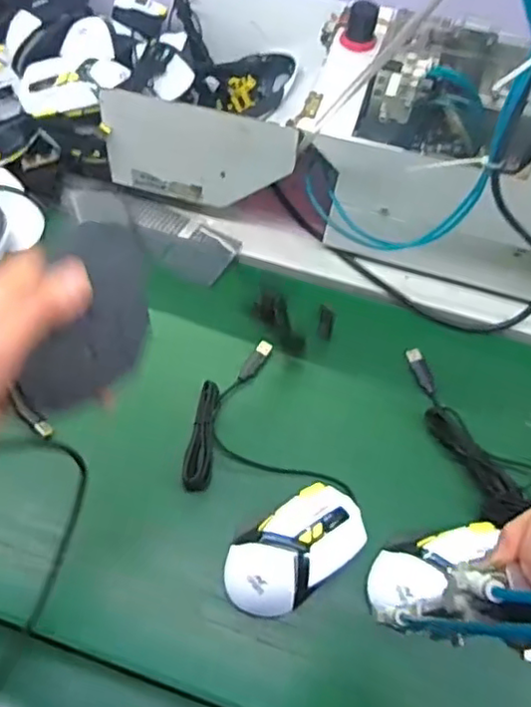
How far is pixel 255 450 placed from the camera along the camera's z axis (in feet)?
1.949

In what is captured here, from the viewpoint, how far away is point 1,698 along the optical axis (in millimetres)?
464

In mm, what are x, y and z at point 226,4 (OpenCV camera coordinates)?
(-46, -406, 737)

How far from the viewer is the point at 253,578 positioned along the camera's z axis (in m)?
0.508

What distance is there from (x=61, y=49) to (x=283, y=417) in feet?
1.543

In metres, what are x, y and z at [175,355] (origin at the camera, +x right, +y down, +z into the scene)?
(-0.086, 0.002, 0.608)

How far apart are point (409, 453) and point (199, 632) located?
9.32 inches

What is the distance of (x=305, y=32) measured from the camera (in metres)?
0.748

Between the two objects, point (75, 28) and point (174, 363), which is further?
point (75, 28)

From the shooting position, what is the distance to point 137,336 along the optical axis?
1.227 ft

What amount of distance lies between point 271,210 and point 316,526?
358 millimetres

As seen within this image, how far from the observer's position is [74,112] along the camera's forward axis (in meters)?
0.629

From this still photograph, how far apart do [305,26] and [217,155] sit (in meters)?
0.234

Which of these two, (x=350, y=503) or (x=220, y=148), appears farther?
(x=220, y=148)

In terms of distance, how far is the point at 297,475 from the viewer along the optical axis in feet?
1.931

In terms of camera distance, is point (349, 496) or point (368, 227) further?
point (368, 227)

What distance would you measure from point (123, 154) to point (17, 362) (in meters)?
0.406

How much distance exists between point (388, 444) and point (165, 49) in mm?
459

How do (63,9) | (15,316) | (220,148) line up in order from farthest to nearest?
(63,9), (220,148), (15,316)

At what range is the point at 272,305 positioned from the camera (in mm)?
582

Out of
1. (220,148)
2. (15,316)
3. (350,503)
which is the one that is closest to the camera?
(15,316)

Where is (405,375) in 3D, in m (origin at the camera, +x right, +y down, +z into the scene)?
(0.135, 0.022, 0.645)

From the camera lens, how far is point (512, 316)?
2.207 feet
